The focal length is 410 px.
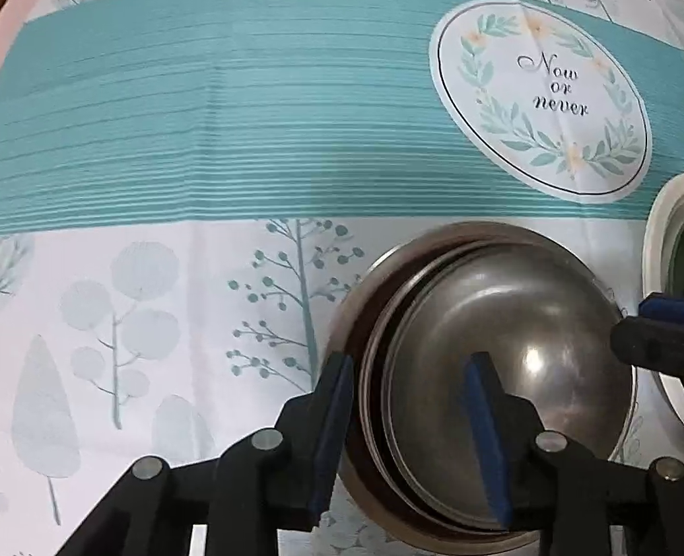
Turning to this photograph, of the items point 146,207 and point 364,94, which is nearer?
point 146,207

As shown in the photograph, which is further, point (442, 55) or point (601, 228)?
point (442, 55)

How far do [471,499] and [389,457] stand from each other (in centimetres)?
3.5

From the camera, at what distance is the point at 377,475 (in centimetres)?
14.0

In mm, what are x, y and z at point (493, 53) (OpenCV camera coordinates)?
(111, -173, 262)

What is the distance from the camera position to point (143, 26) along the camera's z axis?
25.3 cm

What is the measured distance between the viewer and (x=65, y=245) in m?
0.213

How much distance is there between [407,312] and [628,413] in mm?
108

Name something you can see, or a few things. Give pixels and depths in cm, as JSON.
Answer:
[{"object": "tablecloth", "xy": [248, 105], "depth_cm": 23.9}]

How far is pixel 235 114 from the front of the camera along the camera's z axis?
23.7 cm

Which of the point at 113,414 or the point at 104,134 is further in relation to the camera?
the point at 104,134

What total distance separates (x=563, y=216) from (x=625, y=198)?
2.59 inches

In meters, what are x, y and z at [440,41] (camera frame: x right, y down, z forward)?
(0.068, -0.177, 0.261)

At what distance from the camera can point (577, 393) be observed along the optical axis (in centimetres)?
13.9

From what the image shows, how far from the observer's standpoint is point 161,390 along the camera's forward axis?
19.9cm

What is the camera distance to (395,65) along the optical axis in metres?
0.252

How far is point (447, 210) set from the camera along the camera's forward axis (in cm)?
22.9

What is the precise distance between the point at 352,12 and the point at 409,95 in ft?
0.300
